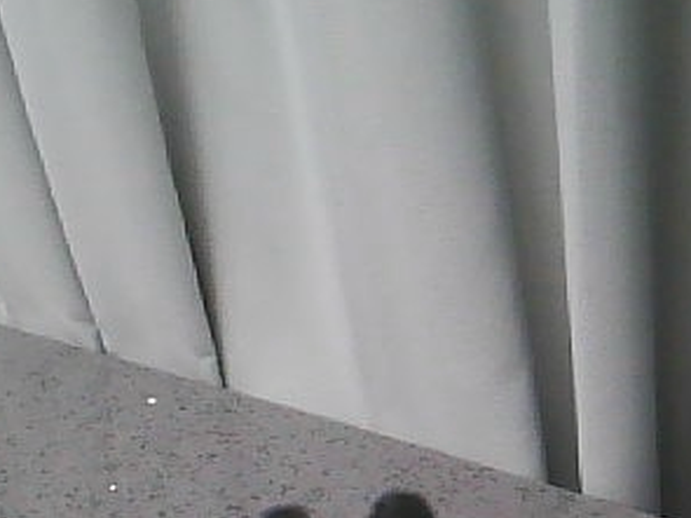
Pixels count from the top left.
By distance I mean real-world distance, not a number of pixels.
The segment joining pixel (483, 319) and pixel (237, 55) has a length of 17.4 cm.
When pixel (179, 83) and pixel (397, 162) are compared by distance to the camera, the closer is pixel (397, 162).
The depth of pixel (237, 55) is 55.6 cm.
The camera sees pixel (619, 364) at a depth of 49.7 cm.
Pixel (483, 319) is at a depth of 52.0 cm.
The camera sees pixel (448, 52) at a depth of 47.4 cm.
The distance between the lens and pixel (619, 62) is 44.4 cm.
